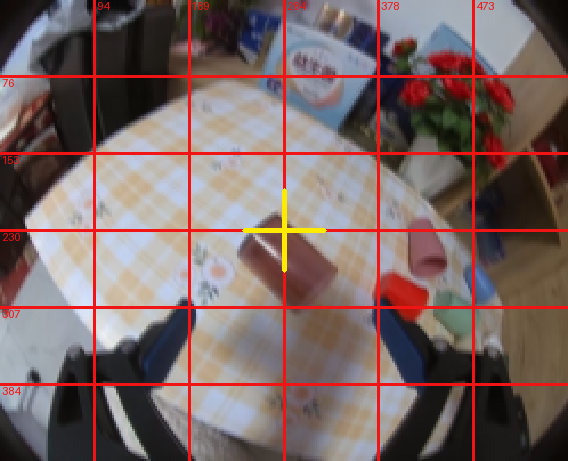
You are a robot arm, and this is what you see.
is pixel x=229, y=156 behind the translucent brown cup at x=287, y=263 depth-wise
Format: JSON {"answer": true}
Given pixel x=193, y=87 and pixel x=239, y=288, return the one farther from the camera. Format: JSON {"answer": "pixel x=193, y=87"}
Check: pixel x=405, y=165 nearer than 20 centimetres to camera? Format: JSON {"answer": false}
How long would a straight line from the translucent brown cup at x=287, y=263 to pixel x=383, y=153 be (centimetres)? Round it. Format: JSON {"answer_cm": 57}
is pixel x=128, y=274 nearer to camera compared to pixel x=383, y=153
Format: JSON {"answer": true}
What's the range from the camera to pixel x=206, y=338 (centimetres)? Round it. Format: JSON {"answer_cm": 20}
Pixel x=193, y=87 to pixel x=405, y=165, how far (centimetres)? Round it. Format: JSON {"answer_cm": 64}
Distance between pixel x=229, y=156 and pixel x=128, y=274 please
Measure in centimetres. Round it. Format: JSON {"answer_cm": 24}
